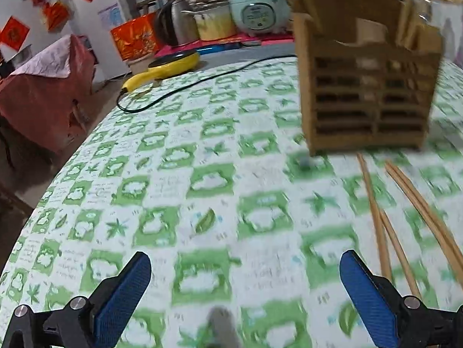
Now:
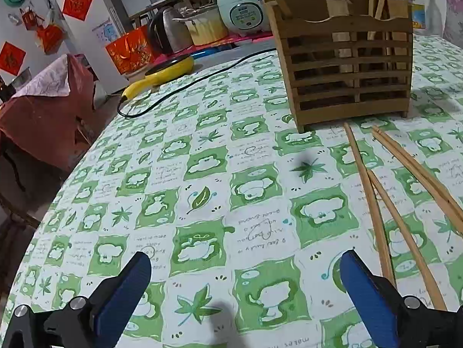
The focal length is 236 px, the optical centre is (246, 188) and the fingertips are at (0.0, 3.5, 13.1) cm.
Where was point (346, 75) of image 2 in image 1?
[366, 103]
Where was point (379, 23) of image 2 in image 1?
[410, 55]
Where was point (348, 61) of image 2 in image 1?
[371, 89]
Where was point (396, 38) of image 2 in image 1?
[422, 71]
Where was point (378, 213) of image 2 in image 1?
[386, 257]
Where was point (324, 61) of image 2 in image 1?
[347, 87]
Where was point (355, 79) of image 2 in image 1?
[376, 110]
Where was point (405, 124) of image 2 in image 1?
[417, 160]
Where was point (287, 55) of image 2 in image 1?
[312, 75]
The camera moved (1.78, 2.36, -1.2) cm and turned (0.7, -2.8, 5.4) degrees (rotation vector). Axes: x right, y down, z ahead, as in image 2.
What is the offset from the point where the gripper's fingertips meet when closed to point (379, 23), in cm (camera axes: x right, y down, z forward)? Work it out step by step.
Match in image 1: (410, 55)
Lens distortion: too large to triangulate
Depth ≈ 15.3 cm
Right of the camera ≈ 12.4 cm
Down from the camera ≈ -15.3 cm
Offset = (right, down, depth) - fingertips = (12.4, -15.3, 15.3) - (0.0, 3.5, 13.1) = (12.4, -18.8, 2.2) cm
Between the fingers? no
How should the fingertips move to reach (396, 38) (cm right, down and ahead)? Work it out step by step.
Match in image 1: (422, 71)
Lens distortion: too large to triangulate
Depth ≈ 16.3 cm
Right of the camera ≈ 14.9 cm
Down from the camera ≈ -14.9 cm
Offset = (right, down, depth) - fingertips = (14.9, -14.9, 16.3) - (0.0, 3.5, 13.1) = (14.9, -18.4, 3.2) cm
Between the fingers? no
